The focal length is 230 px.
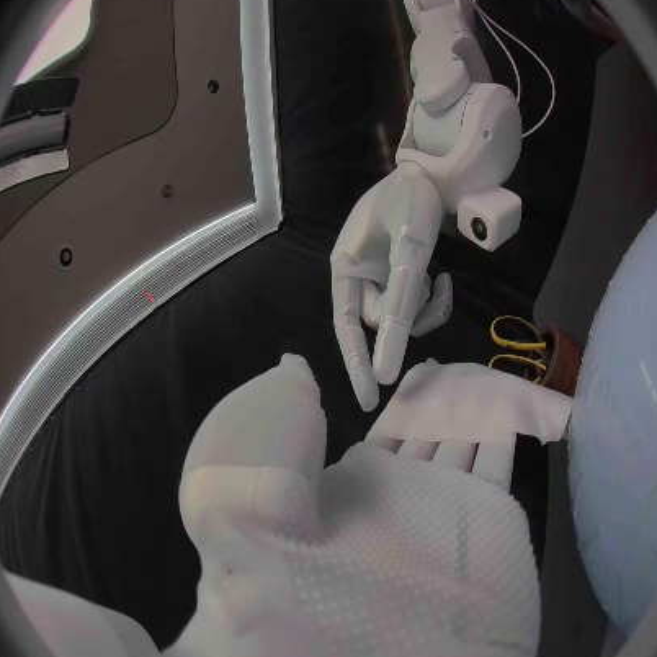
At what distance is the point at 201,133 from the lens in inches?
37.16

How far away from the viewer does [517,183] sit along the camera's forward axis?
0.63 metres

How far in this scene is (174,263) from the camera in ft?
3.50

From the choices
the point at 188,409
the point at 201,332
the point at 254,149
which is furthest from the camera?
the point at 254,149

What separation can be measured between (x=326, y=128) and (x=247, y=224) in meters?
0.69

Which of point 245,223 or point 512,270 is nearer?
point 512,270

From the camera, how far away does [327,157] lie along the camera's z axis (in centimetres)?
117.6

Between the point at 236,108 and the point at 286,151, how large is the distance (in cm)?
41.5

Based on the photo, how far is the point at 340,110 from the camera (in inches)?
38.89

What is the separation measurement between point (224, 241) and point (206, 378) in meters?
0.84

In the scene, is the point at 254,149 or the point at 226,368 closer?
the point at 226,368

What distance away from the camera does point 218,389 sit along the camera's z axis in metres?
0.67

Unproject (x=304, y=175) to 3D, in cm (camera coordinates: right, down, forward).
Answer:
(-16.1, -80.2, 133.7)

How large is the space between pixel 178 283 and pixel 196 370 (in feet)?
2.05

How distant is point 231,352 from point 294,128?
3.889 ft

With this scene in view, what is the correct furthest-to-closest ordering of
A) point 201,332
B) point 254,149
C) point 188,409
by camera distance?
point 254,149
point 201,332
point 188,409

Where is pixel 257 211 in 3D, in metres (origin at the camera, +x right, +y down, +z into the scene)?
(-0.488, -0.640, 1.411)

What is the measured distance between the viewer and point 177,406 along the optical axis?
637mm

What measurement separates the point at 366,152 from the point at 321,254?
1.665 ft

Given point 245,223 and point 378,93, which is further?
point 245,223

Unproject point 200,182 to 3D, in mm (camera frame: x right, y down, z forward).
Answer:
(-726, -664, 1048)

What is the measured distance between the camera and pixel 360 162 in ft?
3.50

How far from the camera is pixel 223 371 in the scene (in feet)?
2.37
